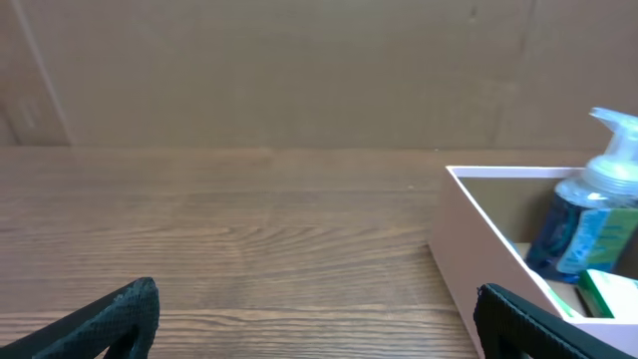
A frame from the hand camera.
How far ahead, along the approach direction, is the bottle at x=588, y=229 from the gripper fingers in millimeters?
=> 174 mm.
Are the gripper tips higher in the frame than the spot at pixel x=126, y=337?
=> Yes.
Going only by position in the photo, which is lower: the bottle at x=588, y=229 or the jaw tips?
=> The jaw tips.
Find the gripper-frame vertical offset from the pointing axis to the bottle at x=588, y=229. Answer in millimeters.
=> Down 97 mm.
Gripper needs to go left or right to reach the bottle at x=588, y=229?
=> Right.
